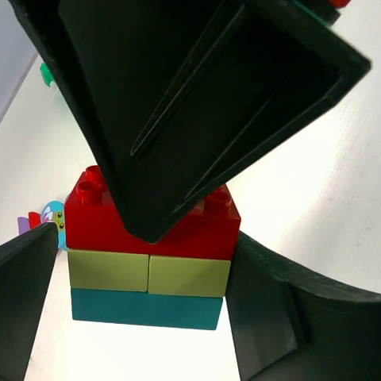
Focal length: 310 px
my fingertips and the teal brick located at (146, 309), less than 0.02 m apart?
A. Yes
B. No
B. No
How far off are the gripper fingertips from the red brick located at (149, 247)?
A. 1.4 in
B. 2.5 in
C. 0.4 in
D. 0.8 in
A. 1.4 in
